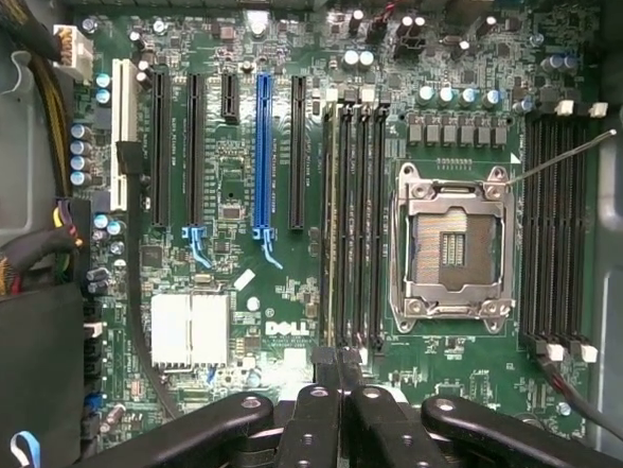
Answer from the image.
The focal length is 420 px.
Prompt: How far apart are pixel (x=254, y=220) and the motherboard at (x=281, y=301) in real space, point to point?
A: 35 mm
B: 52 mm
Response: B

Prompt: What depth does the camera see pixel (x=541, y=207) at?
A: 185 mm
B: 260 mm
C: 132 mm
Response: B

Prompt: Range to the motherboard at (x=281, y=301)?
A: 254 mm
B: 117 mm
C: 551 mm
D: 54 mm
Response: A

Prompt: distance pixel (x=278, y=358) and pixel (x=257, y=31)
A: 96 mm
B: 47 mm
C: 197 mm
D: 23 mm
Response: C

Prompt: What distance separates pixel (x=254, y=220) from the camera?
A: 246 mm
B: 81 mm
C: 141 mm
Response: A

Prompt: distance from pixel (x=450, y=286) to pixel (x=541, y=207)?
A: 23 mm
B: 41 mm
C: 75 mm
D: 138 mm
Response: C

